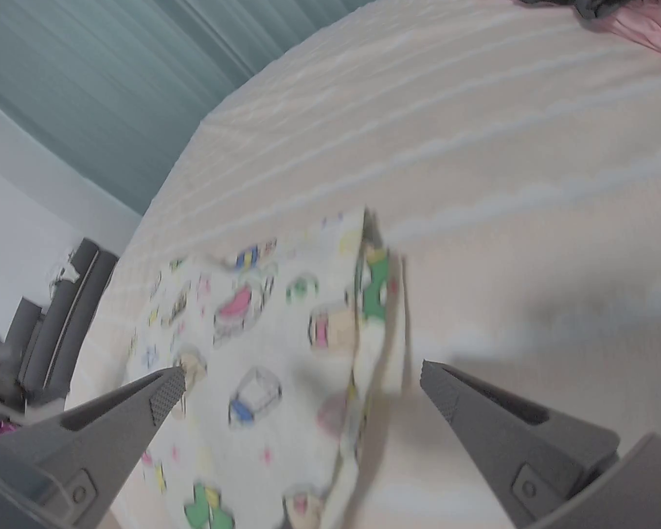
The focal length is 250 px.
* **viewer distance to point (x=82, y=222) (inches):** 54.6
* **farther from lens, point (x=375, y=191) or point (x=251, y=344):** point (x=375, y=191)
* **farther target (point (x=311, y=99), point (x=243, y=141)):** point (x=243, y=141)
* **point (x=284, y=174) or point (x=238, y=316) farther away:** point (x=284, y=174)
